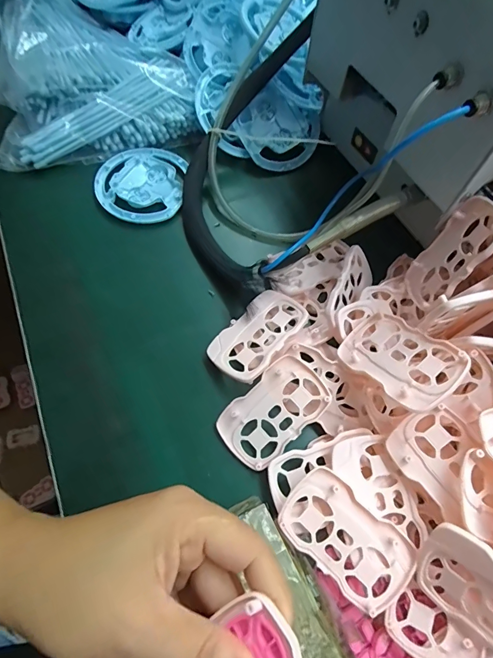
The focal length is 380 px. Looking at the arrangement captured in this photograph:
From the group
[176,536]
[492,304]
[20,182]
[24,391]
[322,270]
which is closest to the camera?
[176,536]

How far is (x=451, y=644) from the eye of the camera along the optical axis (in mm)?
228

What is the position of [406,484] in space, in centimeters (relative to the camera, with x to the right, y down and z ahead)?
(11.3, 10.9, 26.5)

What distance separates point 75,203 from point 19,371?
2.595ft

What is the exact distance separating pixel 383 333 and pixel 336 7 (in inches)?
11.71

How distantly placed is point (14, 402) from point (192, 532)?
1.049 meters

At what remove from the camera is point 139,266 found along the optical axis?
0.398m

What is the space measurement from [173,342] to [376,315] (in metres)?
0.187

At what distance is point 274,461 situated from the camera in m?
0.283

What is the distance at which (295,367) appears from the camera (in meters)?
0.305

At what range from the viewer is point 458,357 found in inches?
9.63

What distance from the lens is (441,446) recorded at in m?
0.260

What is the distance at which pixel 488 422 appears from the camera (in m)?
0.247

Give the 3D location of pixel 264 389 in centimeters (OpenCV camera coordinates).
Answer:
(1.4, 4.8, 30.2)

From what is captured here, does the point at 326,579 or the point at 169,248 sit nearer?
the point at 326,579

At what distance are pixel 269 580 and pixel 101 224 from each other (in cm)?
36.9

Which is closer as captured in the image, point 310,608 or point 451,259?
point 310,608

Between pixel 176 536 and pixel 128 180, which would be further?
pixel 128 180

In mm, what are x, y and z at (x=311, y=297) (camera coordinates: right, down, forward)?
(62, -30, 354)

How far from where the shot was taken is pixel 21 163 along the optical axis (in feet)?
1.322

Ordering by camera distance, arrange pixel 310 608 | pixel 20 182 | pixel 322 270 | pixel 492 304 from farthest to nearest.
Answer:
pixel 20 182
pixel 322 270
pixel 492 304
pixel 310 608

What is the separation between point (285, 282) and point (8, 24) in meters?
0.402

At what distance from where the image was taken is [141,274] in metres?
0.396
